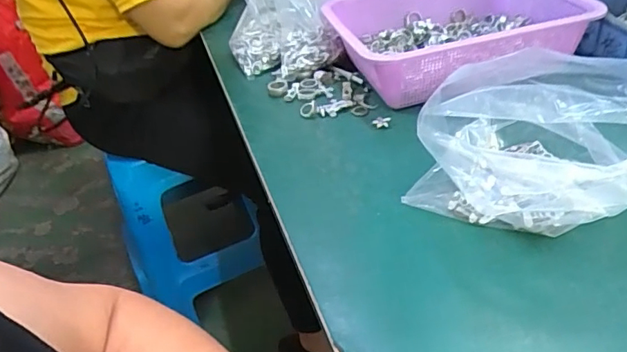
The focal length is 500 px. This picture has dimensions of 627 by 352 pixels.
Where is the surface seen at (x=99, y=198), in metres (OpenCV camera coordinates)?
(-0.721, 0.078, 1.792)

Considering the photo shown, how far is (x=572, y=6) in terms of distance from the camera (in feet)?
1.969

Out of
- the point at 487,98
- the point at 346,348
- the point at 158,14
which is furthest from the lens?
the point at 158,14

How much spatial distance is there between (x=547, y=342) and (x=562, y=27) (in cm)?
38.7

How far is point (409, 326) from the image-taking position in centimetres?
34.9

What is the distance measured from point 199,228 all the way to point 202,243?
43mm

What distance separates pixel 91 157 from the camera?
1948 millimetres

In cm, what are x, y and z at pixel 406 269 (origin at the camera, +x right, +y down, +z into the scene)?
(7.3, 7.4, 39.0)

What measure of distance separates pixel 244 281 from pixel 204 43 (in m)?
0.614

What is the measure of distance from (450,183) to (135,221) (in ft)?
2.760

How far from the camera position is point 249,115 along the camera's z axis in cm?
63.6

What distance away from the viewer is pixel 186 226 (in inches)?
55.28

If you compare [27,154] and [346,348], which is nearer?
[346,348]

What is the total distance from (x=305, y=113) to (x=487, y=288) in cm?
31.5

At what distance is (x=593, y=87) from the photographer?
357 millimetres

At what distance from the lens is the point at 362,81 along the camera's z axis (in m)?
0.629

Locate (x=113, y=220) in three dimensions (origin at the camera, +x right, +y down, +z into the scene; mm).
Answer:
(-666, 152, 1762)

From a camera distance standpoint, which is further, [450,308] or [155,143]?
[155,143]

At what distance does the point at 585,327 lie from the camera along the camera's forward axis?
32.6 cm

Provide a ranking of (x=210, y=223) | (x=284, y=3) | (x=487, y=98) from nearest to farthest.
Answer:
(x=487, y=98) → (x=284, y=3) → (x=210, y=223)

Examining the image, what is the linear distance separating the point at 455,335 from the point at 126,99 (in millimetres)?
739

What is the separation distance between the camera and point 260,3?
74.2cm

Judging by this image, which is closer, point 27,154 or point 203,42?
point 203,42
